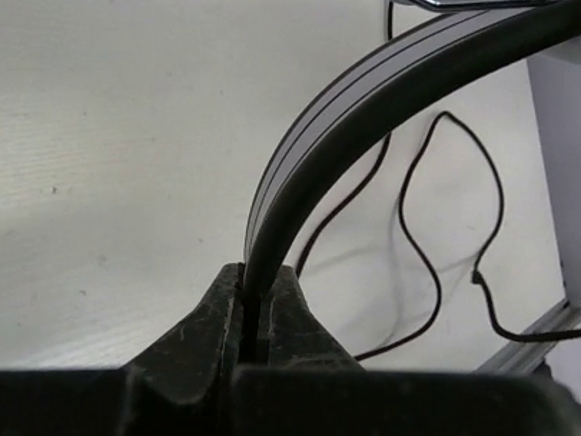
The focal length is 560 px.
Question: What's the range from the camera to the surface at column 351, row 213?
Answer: 457 mm

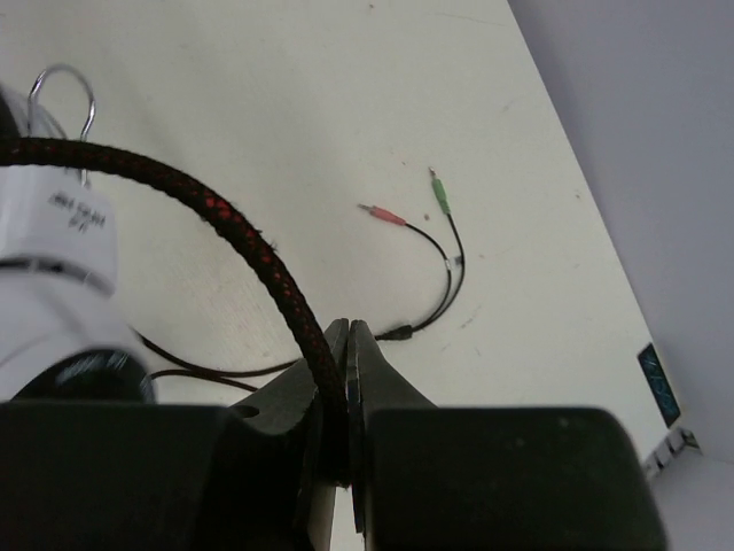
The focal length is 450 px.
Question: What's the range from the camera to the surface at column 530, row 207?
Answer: 485 mm

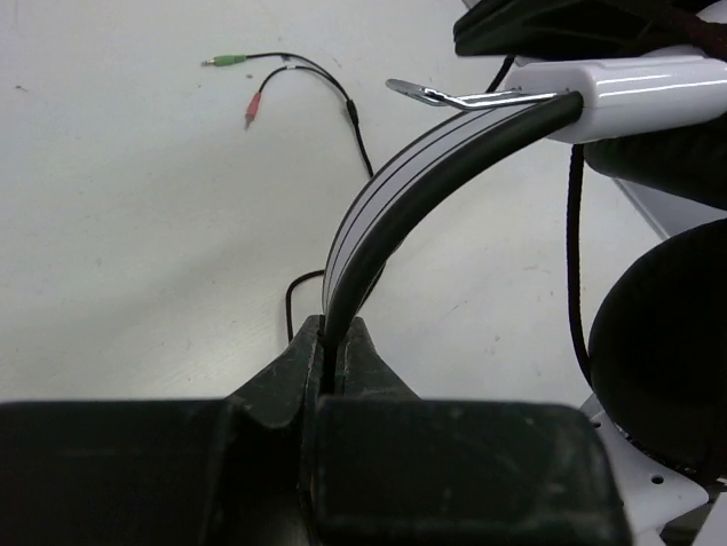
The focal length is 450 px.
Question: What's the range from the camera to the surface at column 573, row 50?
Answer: 219 mm

